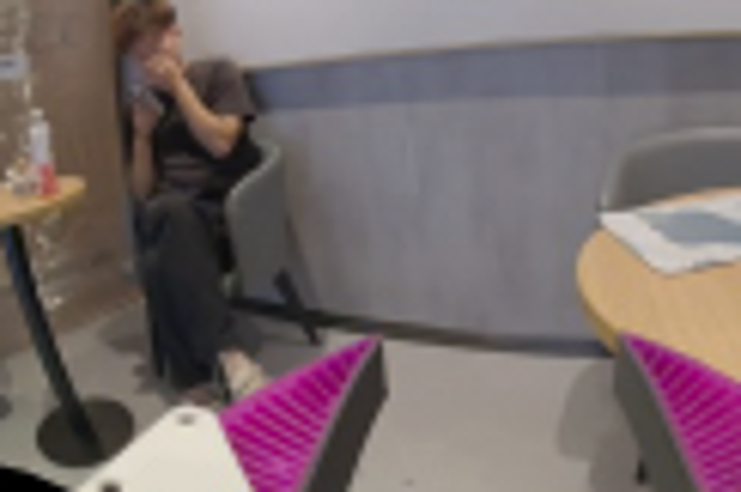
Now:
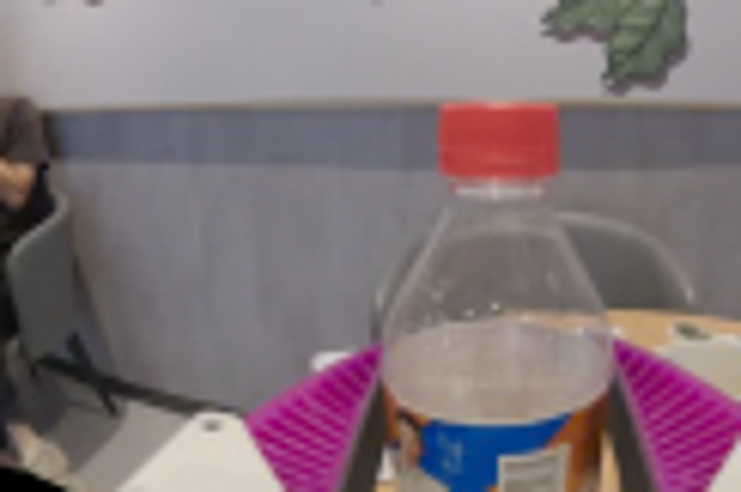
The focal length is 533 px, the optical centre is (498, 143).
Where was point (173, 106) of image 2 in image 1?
[387, 53]
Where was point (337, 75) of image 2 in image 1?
[543, 17]
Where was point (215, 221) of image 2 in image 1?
[431, 152]
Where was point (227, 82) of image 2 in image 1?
[440, 28]
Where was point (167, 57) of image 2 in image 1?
[377, 11]
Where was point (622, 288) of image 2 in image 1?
out of view
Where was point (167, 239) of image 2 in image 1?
[382, 173]
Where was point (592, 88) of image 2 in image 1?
out of view
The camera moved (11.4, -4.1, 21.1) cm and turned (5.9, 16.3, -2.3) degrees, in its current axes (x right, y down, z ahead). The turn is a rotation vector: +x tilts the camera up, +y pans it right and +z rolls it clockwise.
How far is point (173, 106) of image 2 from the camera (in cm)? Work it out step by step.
Match in image 1: (387, 53)
Lens distortion: too large to triangulate
Depth by eye ≈ 126.2 cm
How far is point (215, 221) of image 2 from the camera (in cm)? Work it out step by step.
Match in image 1: (431, 152)
Lens distortion: too large to triangulate
Depth by eye ≈ 132.5 cm
